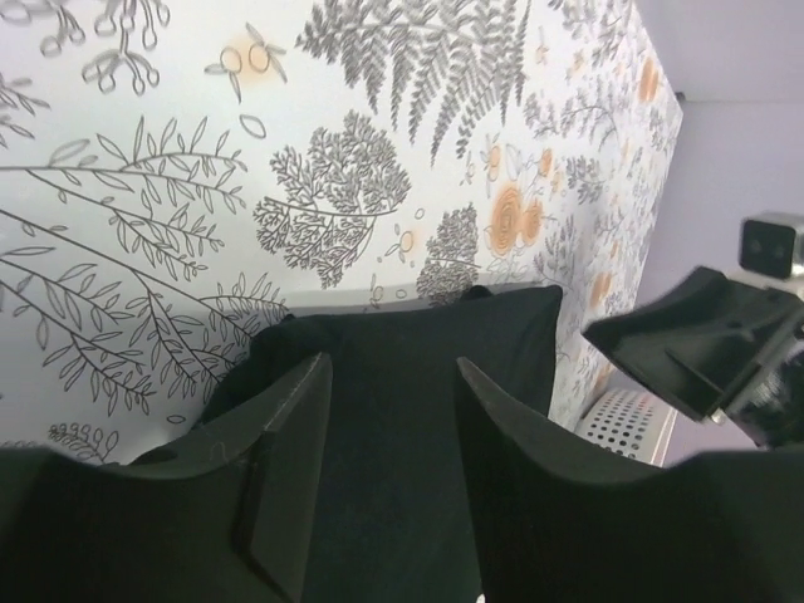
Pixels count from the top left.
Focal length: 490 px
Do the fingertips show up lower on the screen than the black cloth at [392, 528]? no
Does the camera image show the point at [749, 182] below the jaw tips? no
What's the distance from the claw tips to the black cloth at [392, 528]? 10.7 cm
